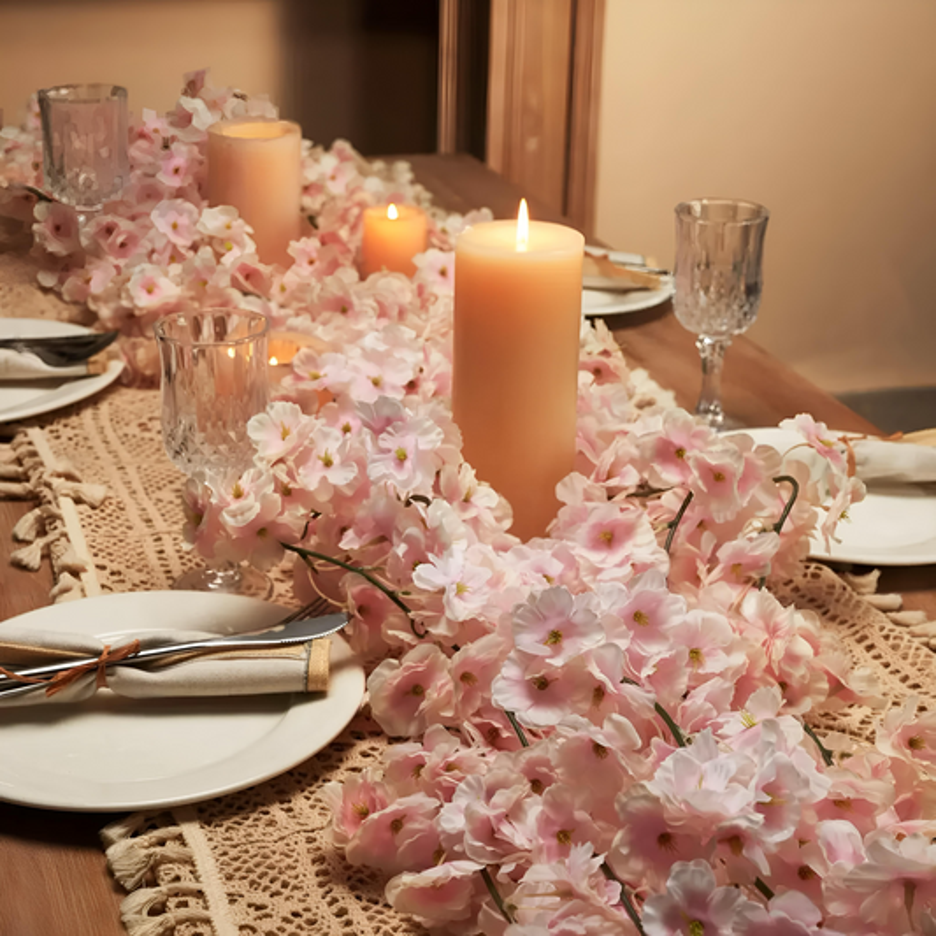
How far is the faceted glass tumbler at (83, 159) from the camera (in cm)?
131.5
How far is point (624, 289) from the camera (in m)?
1.428
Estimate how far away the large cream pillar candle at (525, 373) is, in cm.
80.1
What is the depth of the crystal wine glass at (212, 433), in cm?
82.9
